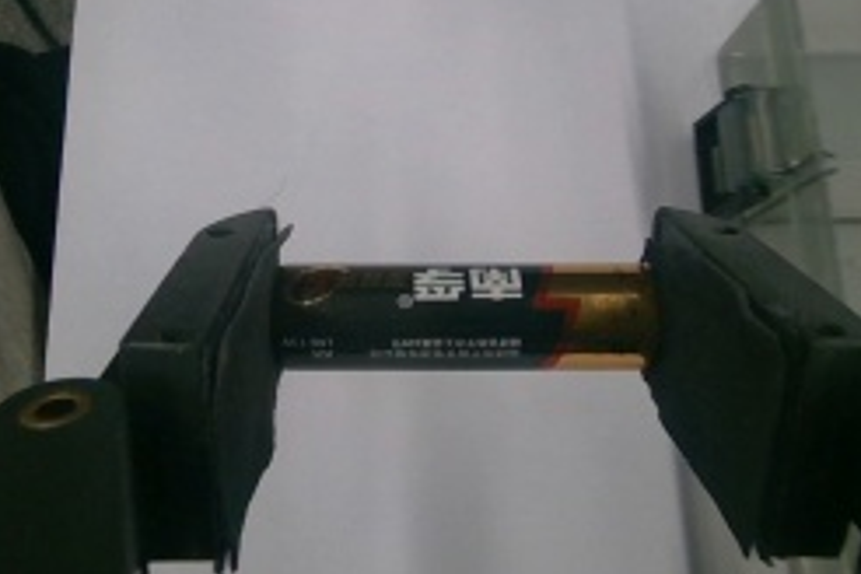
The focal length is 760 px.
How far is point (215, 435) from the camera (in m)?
0.070
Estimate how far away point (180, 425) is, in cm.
6.8
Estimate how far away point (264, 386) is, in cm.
8.6
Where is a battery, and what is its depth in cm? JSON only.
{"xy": [495, 313], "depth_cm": 9.1}
